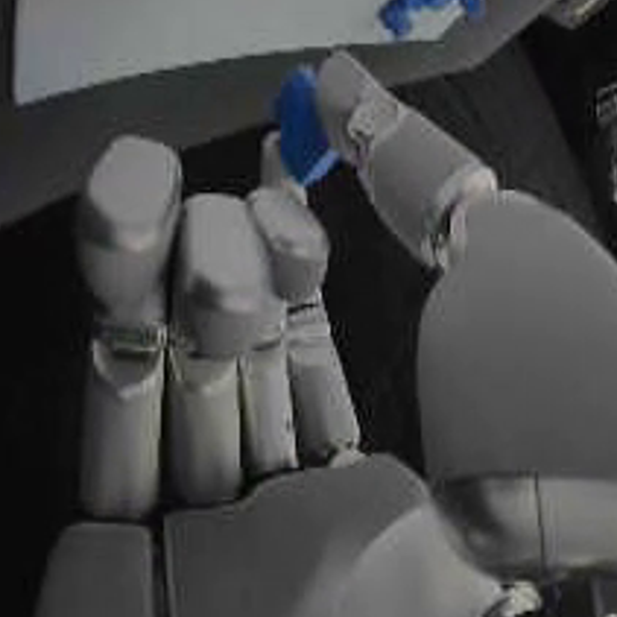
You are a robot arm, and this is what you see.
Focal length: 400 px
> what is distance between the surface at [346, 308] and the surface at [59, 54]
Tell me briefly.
My estimate is 66.8 cm.
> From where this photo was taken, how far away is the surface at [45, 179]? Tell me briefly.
The surface at [45, 179] sits about 19.1 cm away.
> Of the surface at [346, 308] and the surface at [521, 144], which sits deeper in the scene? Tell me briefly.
The surface at [521, 144] is farther.
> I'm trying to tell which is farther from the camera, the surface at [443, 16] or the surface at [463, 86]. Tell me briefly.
That's the surface at [463, 86].
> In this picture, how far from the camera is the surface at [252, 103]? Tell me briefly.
Depth: 28.0 cm.
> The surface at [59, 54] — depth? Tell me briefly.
Roughly 11.9 cm from the viewpoint.
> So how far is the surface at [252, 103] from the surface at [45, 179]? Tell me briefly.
Estimated: 15.5 cm.
